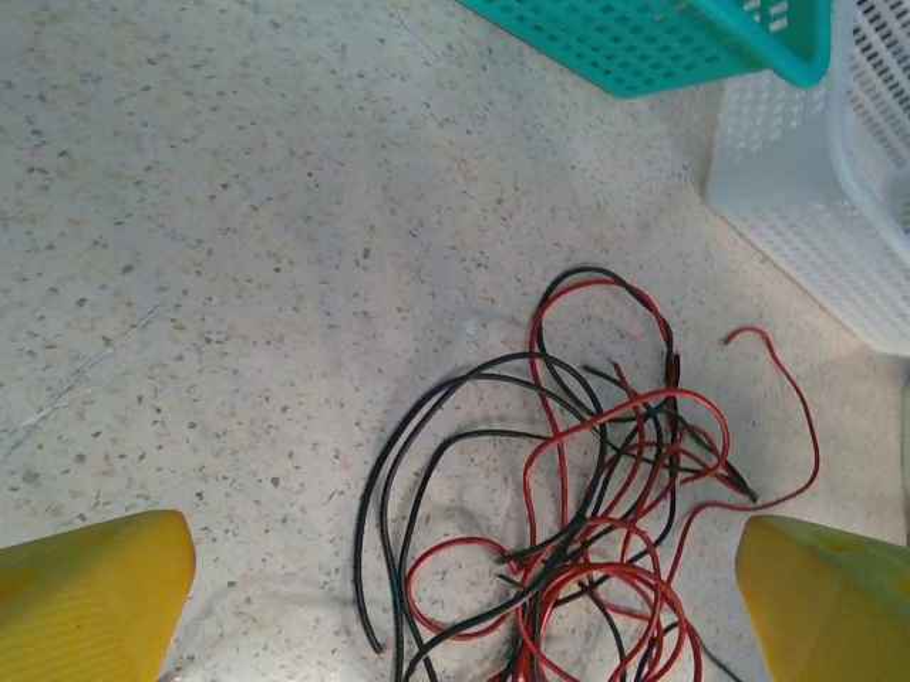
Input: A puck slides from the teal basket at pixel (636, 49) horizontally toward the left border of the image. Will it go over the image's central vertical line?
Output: yes
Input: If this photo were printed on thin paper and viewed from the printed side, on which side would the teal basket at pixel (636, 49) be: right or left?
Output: right
